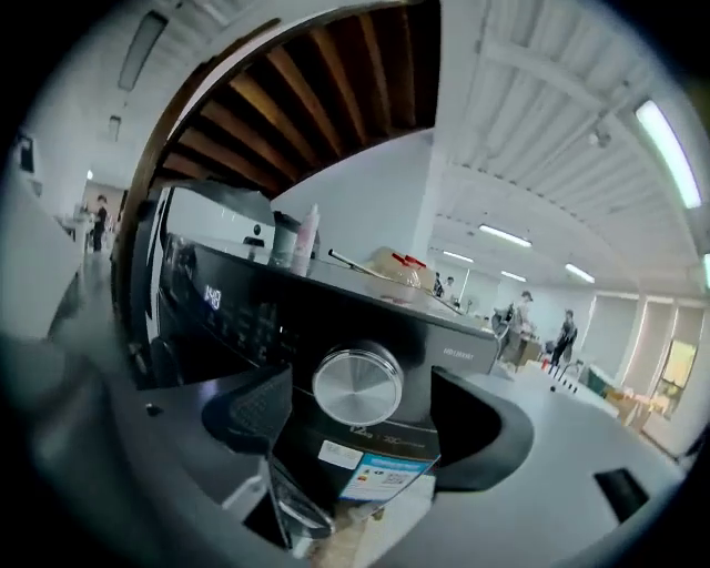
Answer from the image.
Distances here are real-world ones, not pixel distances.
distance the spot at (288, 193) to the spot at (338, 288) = 80.3 inches
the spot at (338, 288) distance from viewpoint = 5.1 inches
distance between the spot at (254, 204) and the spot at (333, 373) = 31.3 inches
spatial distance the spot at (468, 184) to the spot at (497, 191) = 17.6 inches
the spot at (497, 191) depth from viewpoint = 72.6 inches
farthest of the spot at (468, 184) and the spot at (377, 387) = the spot at (468, 184)
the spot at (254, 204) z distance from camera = 24.8 inches
